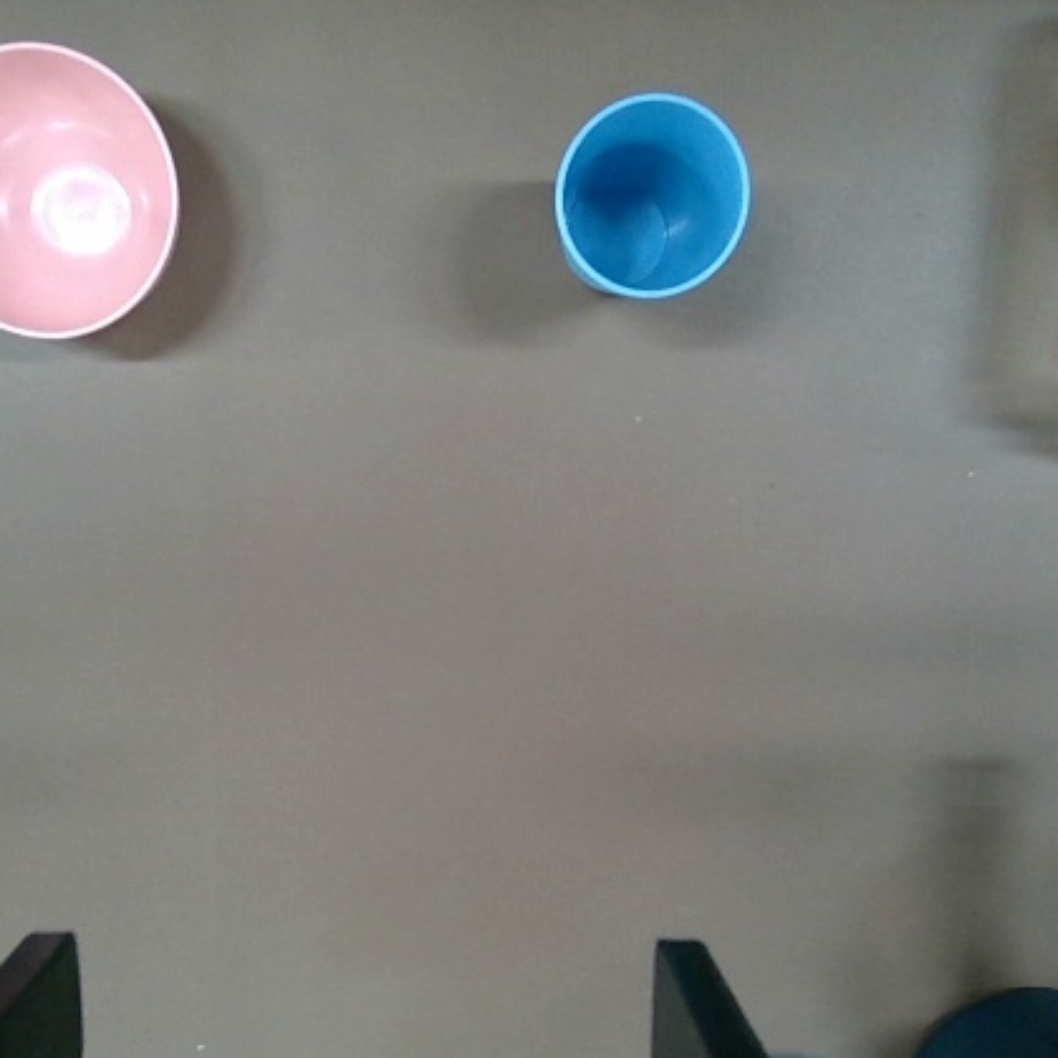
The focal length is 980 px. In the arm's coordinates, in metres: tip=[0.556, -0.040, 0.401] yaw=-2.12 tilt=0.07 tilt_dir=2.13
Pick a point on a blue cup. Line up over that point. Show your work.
Blue cup: at (655, 170)
Where the gripper would land: (435, 586)
Error right in the picture ≈ 0.114 m
Error up in the picture ≈ 0.213 m
Picture right, in the arm's axes = (cos(yaw), sin(yaw)) = (cos(-2.12), sin(-2.12)) = (-0.522, -0.853)
Picture up, in the arm's axes = (-sin(yaw), cos(yaw)) = (0.853, -0.522)
Move = error right * picture right + error up * picture up = 0.114 * (-0.522, -0.853) + 0.213 * (0.853, -0.522) = (0.122, -0.208) m
Target = tip + move = (0.556, -0.040) + (0.122, -0.208) = (0.678, -0.248) m
Length of the move = sqrt(0.122^2 + (-0.208)^2) = 0.241 m
Lined up to begin with (within 0.02 m)? 0.241 >= 0.02, so no
